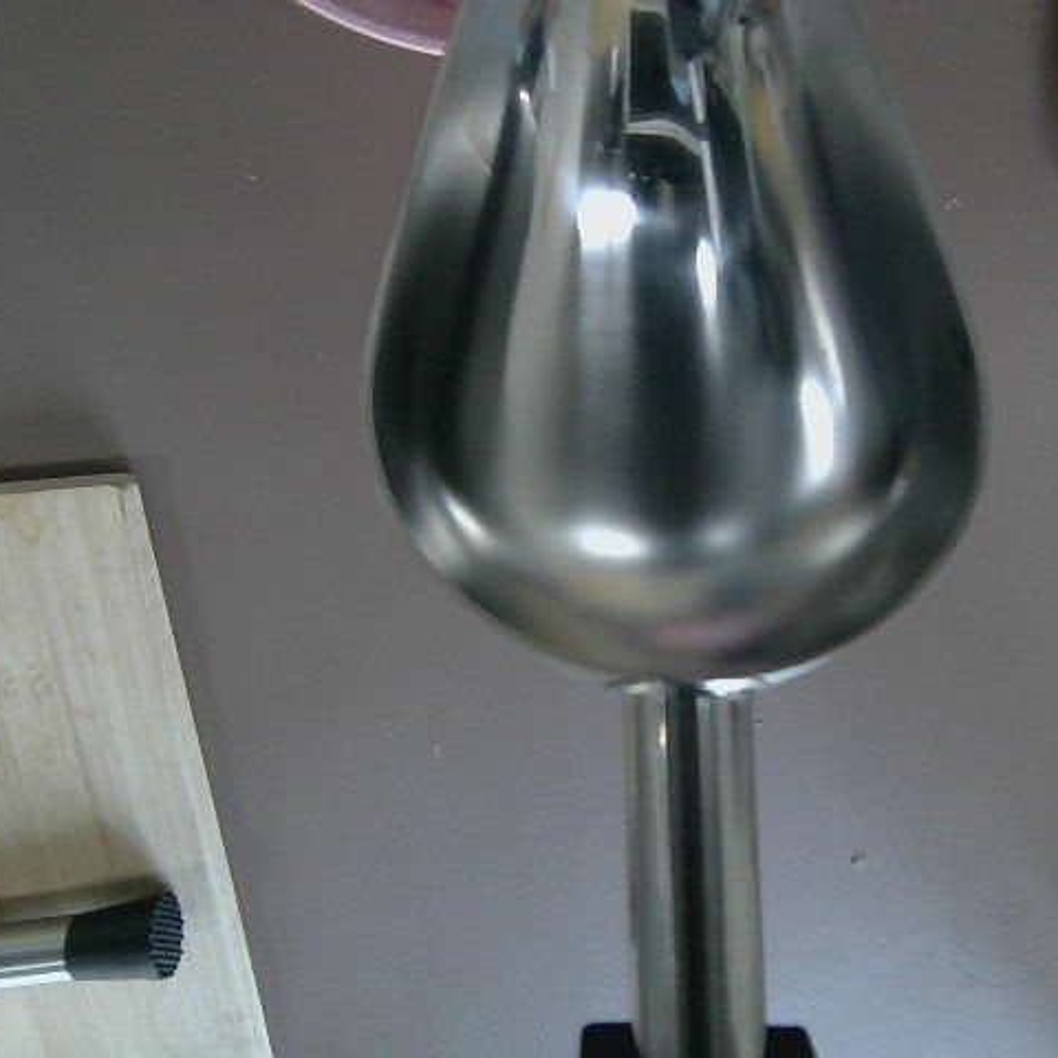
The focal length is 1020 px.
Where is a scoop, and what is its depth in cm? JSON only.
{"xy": [679, 417], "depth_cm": 11.4}
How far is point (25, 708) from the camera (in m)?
0.377
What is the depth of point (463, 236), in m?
0.124
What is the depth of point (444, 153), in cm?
12.9
